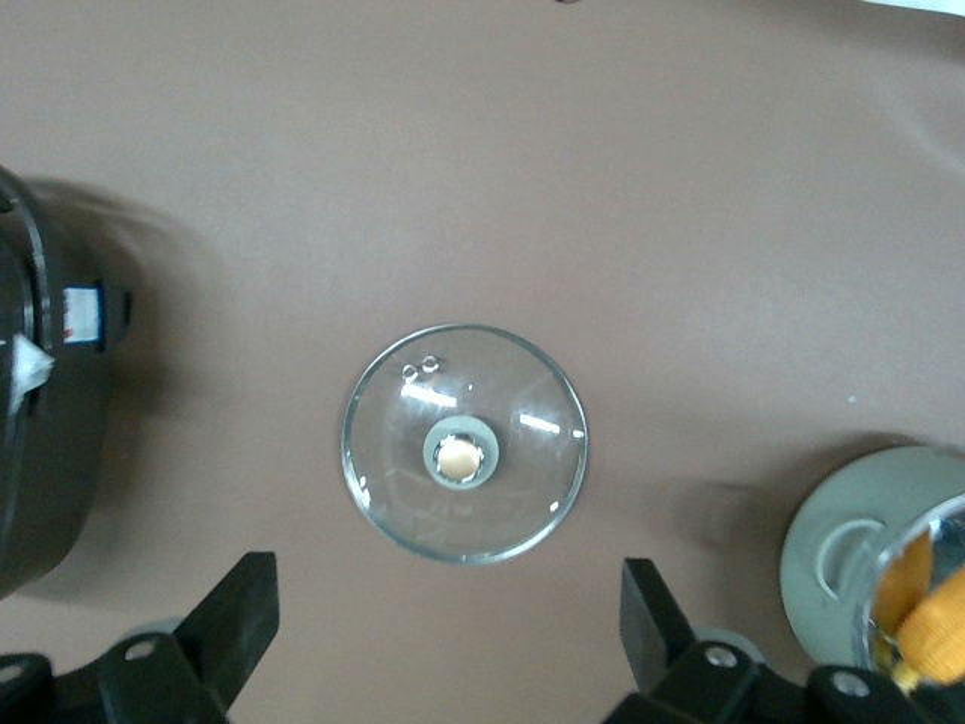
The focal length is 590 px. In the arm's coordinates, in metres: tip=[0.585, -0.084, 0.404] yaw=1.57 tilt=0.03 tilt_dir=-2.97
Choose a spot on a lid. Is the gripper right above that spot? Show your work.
Lid: pixel (513, 483)
Where the gripper would land: (480, 409)
Gap right in the picture ≈ 0.031 m
Gap up in the picture ≈ -0.075 m
Picture right, in the arm's axes = (cos(yaw), sin(yaw)) = (cos(1.57), sin(1.57)) = (0.001, 1.000)
Picture up, in the arm's axes = (-sin(yaw), cos(yaw)) = (-1.000, 0.001)
Move = gap right × picture right + gap up × picture up = 0.031 × (0.001, 1.000) + (-0.075) × (-1.000, 0.001) = (0.075, 0.031) m
Target = tip + move = (0.585, -0.084) + (0.075, 0.031) = (0.660, -0.053) m
Length of the move = √(0.075² + 0.031²) = 0.081 m
Lined up (within 0.02 m)? 0.081 ≥ 0.02, so no
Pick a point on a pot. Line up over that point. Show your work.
Pot: pixel (845, 551)
Where the gripper would land: (480, 409)
Gap right in the picture ≈ 0.297 m
Gap up in the picture ≈ -0.111 m
Picture right, in the arm's axes = (cos(yaw), sin(yaw)) = (cos(1.57), sin(1.57)) = (0.001, 1.000)
Picture up, in the arm's axes = (-sin(yaw), cos(yaw)) = (-1.000, 0.001)
Move = gap right × picture right + gap up × picture up = 0.297 × (0.001, 1.000) + (-0.111) × (-1.000, 0.001) = (0.111, 0.297) m
Target = tip + move = (0.585, -0.084) + (0.111, 0.297) = (0.696, 0.213) m
Length of the move = √(0.111² + 0.297²) = 0.317 m
Lined up before the move (within 0.02 m)? 0.317 ≥ 0.02, so no
